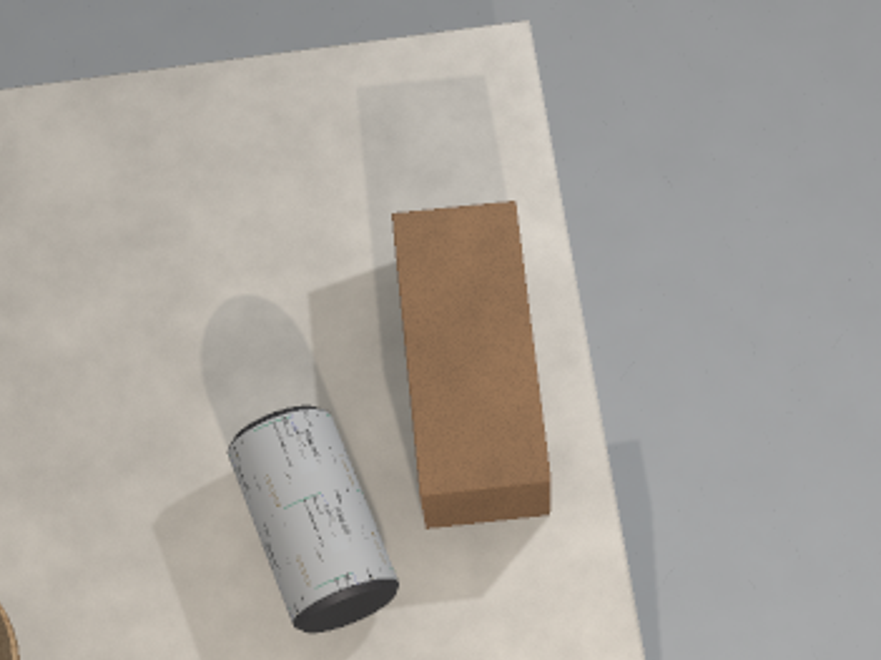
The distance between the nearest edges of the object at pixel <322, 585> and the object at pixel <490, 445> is 3 cm.
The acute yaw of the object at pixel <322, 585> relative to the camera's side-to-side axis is 68 deg.
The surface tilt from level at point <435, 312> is 0 deg.
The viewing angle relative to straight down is 23 deg.
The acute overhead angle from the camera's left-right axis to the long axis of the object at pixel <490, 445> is 84 deg.
